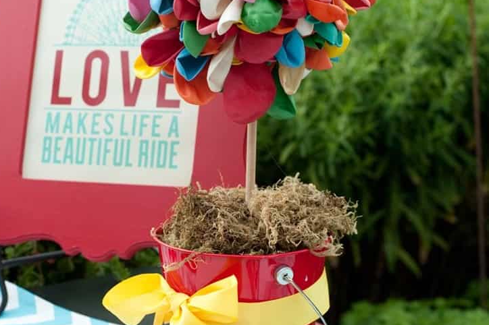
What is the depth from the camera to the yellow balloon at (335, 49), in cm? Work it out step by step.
Edges: (327, 53), (349, 37)
Actual size across the view ≈ 3.1 cm
Size in pixels = √((349 − 327)² + (53 − 37)²) = 27 px
Focal length ≈ 830 px
Depth = focal length × actual size / size in pixels = 830 × 3.1 / 27 = 95.3 cm
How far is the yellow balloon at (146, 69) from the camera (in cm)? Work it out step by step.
Edges: (135, 58), (157, 75)
Actual size across the view ≈ 3.3 cm
Size in pixels = √((157 − 135)² + (75 − 58)²) = 28 px
Depth = focal length × actual size / size in pixels = 830 × 3.3 / 28 = 97.8 cm
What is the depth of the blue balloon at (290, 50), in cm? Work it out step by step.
Edges: (294, 29), (294, 68)
Actual size across the view ≈ 4.1 cm
Size in pixels = 68 − 29 = 39 px
Depth = focal length × actual size / size in pixels = 830 × 4.1 / 39 = 87.3 cm
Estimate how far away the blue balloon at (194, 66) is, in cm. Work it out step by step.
Edges: (203, 55), (186, 81)
Actual size across the view ≈ 3.3 cm
Size in pixels = √((203 − 186)² + (81 − 55)²) = 31 px
Depth = focal length × actual size / size in pixels = 830 × 3.3 / 31 = 88.4 cm
